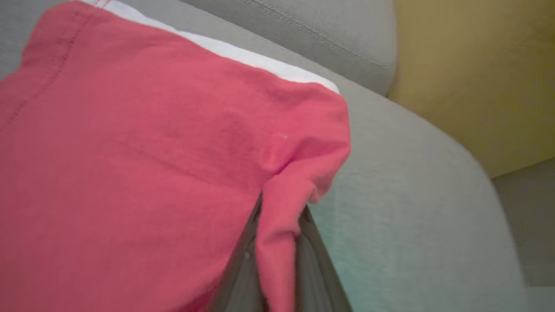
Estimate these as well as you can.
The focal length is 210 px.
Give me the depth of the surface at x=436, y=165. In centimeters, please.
23.5 centimeters
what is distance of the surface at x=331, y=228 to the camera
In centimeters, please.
14.4 centimeters
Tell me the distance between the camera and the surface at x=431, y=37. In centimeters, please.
39.8 centimeters
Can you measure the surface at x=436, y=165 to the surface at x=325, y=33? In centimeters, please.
25.5 centimeters
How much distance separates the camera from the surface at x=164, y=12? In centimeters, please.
19.3 centimeters
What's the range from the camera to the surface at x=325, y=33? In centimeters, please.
33.2 centimeters
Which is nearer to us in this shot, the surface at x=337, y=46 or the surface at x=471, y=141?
the surface at x=337, y=46
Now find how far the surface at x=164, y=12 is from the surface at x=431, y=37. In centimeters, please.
46.6 centimeters
